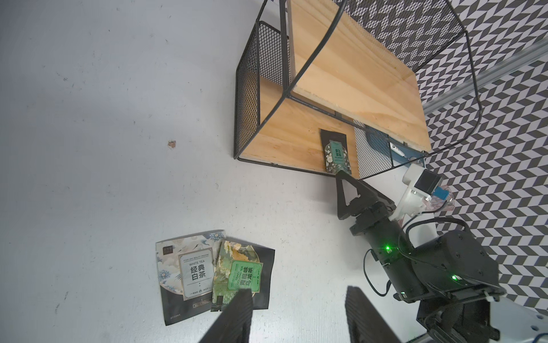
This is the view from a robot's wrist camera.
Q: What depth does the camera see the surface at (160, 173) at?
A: 25.0 centimetres
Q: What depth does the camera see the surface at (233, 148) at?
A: 31.5 centimetres
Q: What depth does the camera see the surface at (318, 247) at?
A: 37.0 centimetres
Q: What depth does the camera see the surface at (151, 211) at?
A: 23.7 centimetres
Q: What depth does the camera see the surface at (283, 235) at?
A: 33.3 centimetres
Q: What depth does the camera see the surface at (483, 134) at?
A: 65.2 centimetres
